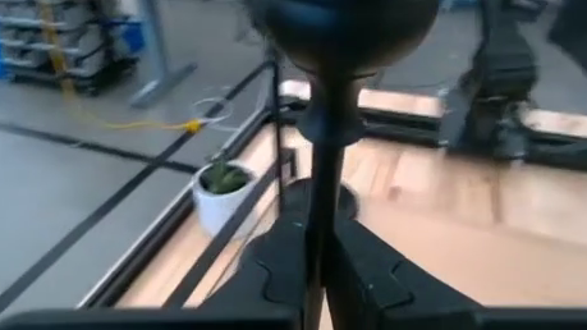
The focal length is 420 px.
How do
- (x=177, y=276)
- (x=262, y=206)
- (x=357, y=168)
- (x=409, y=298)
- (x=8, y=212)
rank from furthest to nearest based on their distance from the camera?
(x=8, y=212), (x=357, y=168), (x=262, y=206), (x=177, y=276), (x=409, y=298)

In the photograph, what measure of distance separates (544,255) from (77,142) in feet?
7.98

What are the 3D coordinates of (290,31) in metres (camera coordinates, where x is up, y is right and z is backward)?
(0.023, 0.000, -0.070)

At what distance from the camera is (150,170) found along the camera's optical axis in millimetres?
2096

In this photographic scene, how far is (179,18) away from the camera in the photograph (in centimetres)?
414.5

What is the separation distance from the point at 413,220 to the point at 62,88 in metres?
3.10

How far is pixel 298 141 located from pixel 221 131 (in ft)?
5.73

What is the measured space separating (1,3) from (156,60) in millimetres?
1116

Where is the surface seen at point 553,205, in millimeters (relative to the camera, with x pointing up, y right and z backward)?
(-53, 345, -561)

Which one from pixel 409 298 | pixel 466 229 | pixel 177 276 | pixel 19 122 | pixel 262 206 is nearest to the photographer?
pixel 409 298

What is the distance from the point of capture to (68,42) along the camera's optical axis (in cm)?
266.6

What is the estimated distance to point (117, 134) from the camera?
2.41 meters

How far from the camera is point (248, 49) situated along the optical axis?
3426mm

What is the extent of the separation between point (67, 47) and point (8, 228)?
1.40 meters

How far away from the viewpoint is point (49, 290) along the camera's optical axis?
4.943 ft

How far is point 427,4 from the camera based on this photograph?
69 mm

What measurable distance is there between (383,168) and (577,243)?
0.852 feet

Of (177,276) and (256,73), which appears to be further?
(256,73)

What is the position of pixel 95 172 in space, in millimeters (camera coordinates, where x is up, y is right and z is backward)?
(-36, -1032, -2111)

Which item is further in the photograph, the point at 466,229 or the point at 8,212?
the point at 8,212

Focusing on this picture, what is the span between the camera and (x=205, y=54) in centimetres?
339.3

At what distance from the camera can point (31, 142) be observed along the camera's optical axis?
2367 millimetres

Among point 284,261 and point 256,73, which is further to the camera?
point 256,73
